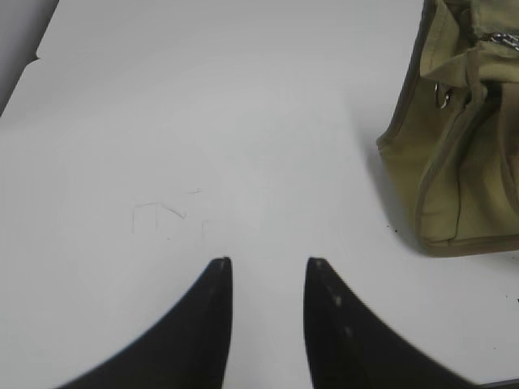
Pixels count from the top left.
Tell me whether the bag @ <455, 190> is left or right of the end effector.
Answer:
right
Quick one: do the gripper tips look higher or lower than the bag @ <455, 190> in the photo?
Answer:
lower
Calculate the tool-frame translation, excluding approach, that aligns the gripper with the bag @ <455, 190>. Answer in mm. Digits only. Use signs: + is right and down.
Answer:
[126, 25]
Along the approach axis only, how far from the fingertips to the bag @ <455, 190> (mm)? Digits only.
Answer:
148
